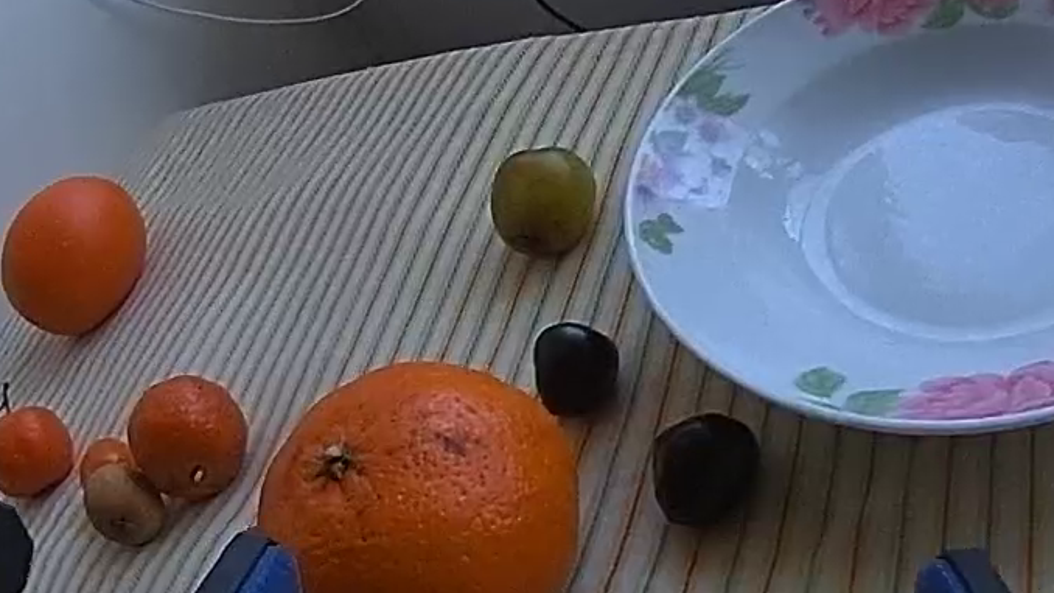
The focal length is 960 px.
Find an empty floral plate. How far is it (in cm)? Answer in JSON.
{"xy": [970, 182], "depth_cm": 24.5}
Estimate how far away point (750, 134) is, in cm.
26.9
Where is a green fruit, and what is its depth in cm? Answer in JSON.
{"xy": [544, 201], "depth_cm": 28.6}
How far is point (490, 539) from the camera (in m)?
0.18
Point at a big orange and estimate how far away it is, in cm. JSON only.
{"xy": [420, 517], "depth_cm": 17.7}
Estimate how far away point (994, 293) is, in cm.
21.8
